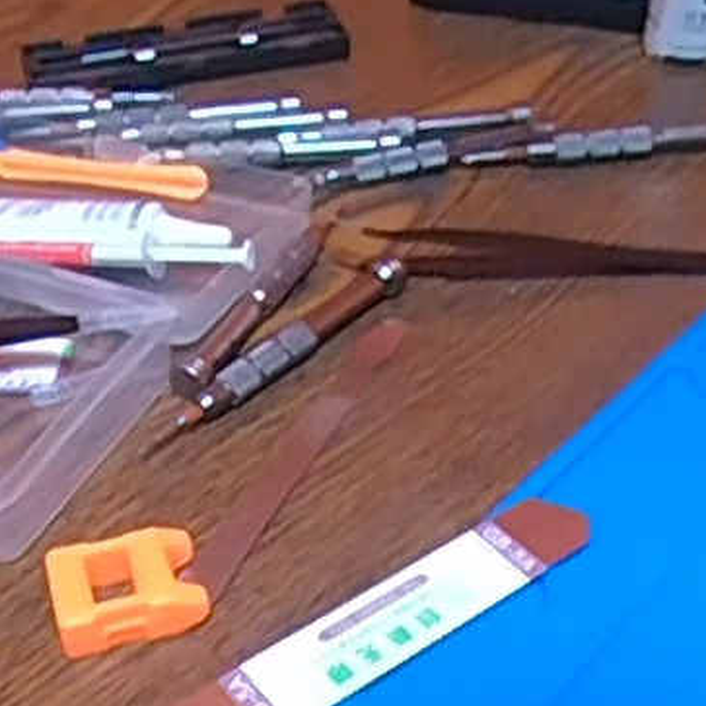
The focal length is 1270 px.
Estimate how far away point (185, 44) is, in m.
0.50
